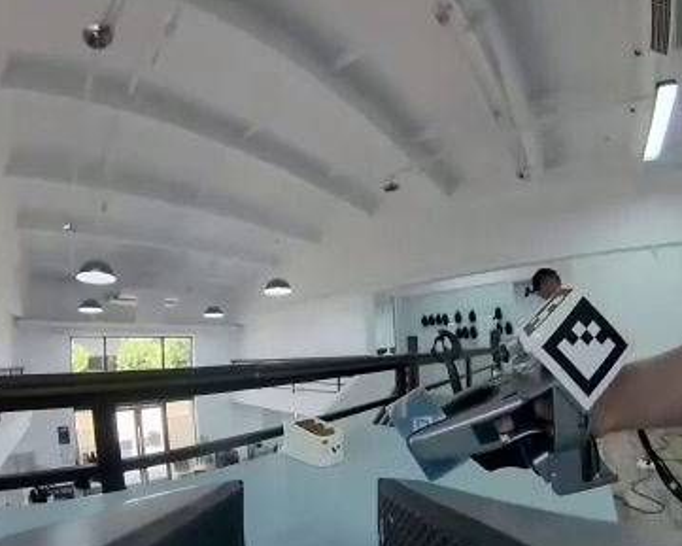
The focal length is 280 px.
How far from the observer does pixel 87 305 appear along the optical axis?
4.83 m

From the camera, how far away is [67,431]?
450.3 cm

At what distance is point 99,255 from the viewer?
4.66 m

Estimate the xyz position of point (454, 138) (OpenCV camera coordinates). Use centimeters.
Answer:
(154.9, -189.2, 384.7)

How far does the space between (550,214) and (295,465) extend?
5.04m

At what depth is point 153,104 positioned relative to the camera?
9.290 ft

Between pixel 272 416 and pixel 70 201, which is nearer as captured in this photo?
pixel 70 201

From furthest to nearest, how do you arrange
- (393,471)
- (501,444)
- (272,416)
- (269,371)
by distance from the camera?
(272,416) → (269,371) → (393,471) → (501,444)

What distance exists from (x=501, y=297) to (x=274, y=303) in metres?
4.92

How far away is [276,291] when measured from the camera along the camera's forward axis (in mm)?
5673

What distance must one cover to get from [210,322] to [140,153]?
4010 millimetres

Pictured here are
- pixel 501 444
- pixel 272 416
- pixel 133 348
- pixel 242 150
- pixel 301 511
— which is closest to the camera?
pixel 501 444

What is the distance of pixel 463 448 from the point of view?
0.19m

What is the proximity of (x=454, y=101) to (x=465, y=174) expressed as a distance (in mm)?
1632

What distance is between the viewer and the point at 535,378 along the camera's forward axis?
197mm

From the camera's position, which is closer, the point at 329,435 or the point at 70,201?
the point at 329,435

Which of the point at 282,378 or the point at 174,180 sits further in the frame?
the point at 174,180

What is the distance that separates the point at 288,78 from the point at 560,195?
412.7cm

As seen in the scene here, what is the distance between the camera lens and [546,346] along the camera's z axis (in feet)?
0.60

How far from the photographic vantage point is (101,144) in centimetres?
306.6

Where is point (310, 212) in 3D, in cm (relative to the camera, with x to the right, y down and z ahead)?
(-59.6, -122.8, 583.8)

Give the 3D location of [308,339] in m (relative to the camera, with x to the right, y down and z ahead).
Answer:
(-0.682, 1.397, 5.933)

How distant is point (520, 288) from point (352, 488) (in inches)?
222.46
